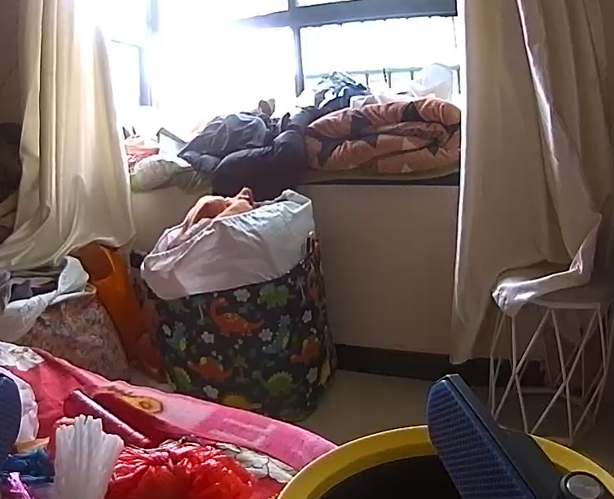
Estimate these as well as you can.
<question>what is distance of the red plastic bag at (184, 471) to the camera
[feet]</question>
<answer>1.1</answer>
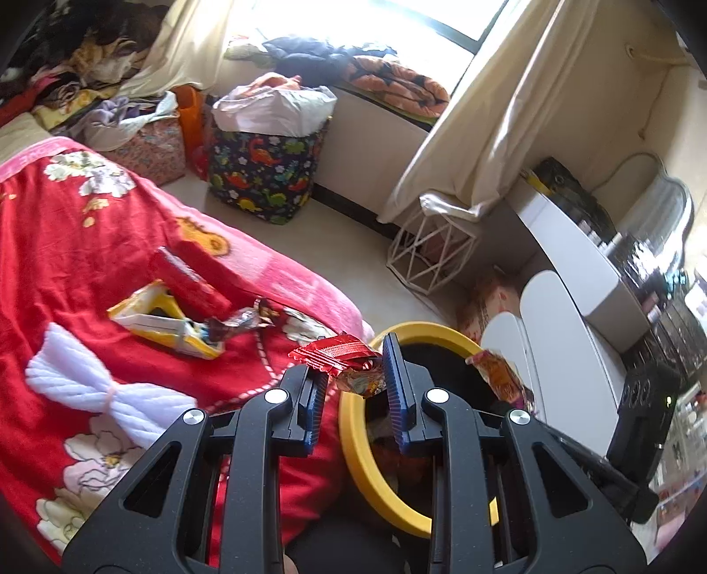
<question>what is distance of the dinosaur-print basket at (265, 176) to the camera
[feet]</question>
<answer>3.3</answer>
